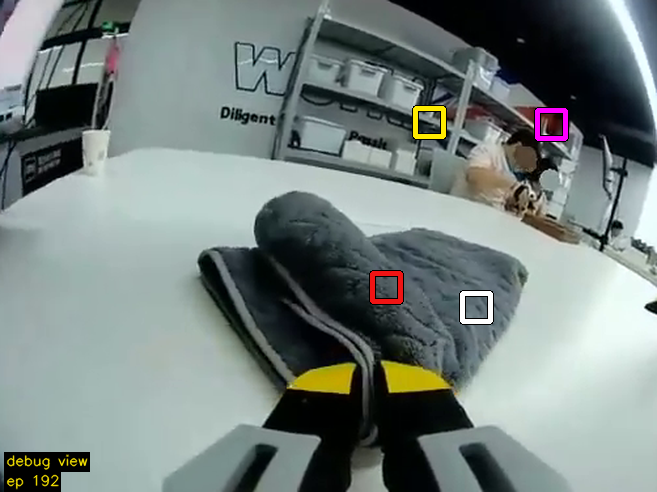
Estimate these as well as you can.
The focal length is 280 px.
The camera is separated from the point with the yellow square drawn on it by 2.2 meters.
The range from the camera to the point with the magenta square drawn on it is 3.3 meters.
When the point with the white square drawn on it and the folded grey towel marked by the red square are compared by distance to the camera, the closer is the folded grey towel marked by the red square.
